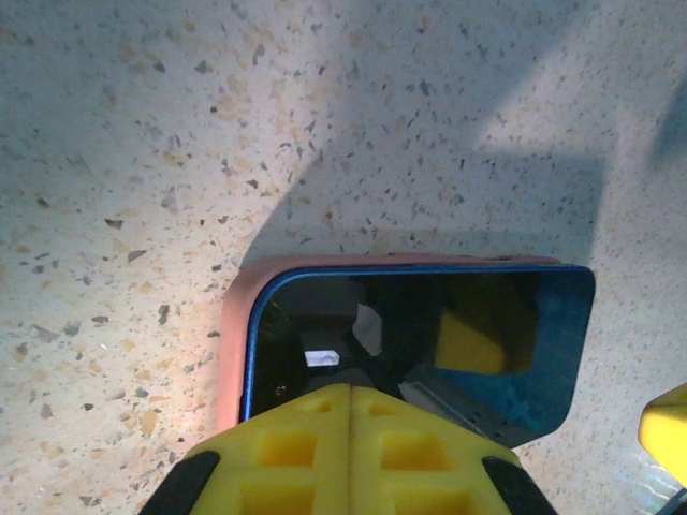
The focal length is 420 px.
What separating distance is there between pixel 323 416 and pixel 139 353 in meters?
0.044

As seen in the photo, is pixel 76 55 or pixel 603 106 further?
pixel 603 106

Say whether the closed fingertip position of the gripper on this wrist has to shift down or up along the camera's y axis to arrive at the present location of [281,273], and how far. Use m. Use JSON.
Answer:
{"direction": "up", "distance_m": 0.031}

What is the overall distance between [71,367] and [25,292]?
1.7 centimetres

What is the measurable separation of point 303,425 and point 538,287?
12.0 centimetres

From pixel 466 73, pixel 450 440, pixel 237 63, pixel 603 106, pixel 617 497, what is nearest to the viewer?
pixel 450 440

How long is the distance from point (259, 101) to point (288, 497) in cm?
8.1

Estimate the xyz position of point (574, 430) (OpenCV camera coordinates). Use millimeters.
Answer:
(128, 96, 229)

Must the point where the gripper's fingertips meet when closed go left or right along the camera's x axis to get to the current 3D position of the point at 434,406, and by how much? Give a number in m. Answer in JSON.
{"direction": "right", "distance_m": 0.029}

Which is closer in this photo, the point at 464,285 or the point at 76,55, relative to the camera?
the point at 76,55

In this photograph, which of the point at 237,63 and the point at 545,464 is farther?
the point at 545,464

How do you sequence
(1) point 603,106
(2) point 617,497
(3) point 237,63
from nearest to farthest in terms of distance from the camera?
(3) point 237,63 → (1) point 603,106 → (2) point 617,497

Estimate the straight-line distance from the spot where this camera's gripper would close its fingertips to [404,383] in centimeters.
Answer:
4.0

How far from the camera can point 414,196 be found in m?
0.131

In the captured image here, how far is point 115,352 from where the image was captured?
8.6cm

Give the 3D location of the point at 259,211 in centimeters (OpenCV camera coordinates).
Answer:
(-2.0, -1.1, 10.1)

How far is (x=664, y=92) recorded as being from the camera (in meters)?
0.235

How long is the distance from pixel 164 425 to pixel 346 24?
0.354ft

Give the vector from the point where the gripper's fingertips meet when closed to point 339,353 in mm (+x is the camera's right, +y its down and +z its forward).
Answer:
(-2, -8, 19)

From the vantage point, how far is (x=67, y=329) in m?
0.081

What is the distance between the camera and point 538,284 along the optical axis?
0.518 ft

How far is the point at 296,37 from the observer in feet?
0.328

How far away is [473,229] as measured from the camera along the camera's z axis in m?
0.151

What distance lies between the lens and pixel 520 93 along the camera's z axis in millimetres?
155

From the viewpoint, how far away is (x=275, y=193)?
0.103 m

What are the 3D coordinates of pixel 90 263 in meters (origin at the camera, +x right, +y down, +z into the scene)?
(-0.050, 0.001, 0.082)
